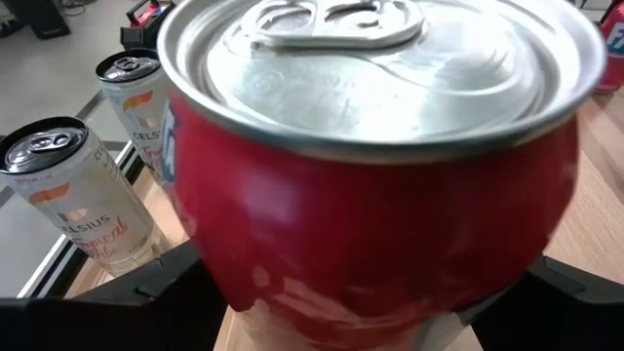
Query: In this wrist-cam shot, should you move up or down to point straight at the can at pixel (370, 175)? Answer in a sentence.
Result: For the fingers to point right at the can at pixel (370, 175), the wrist-cam view says move up.
